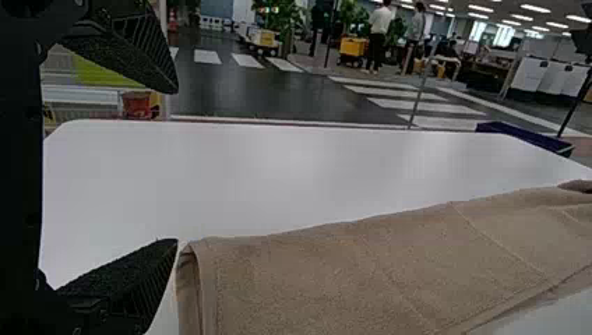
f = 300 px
the depth at the spot at pixel column 302, row 91? I need it in centimetres. Answer: Approximately 504.0 cm.
Along the viewing direction, how far away is the spot at pixel column 411, row 52? I need it in centimetres. Answer: Approximately 660.7 cm.
Which is more close to camera, the spot at pixel column 556, row 274 or the spot at pixel column 514, row 231? Answer: The spot at pixel column 556, row 274.
Determine whether the spot at pixel column 394, row 215 is positioned at a distance of less than 88 cm from the camera. Answer: Yes.
Let me know the depth of the spot at pixel column 549, row 320. I need it in centimetres. Answer: Approximately 30.2 cm.
i need the depth for the spot at pixel column 475, row 45
I need it in centimetres. Answer: Approximately 645.7 cm.
